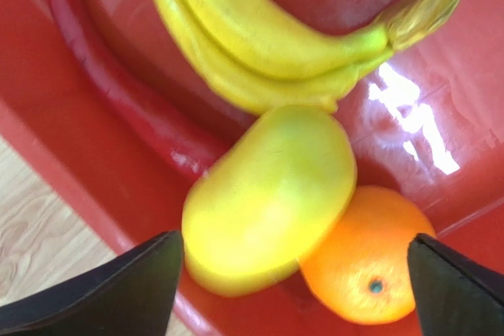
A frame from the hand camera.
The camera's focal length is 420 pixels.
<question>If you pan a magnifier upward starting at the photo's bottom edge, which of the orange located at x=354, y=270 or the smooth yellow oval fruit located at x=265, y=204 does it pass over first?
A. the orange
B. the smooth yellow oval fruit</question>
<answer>A</answer>
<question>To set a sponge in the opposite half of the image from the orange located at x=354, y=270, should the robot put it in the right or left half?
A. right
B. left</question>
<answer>B</answer>
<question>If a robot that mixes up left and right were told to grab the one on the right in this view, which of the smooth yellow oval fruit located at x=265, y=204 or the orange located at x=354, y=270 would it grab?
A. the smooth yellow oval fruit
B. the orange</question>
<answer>A</answer>
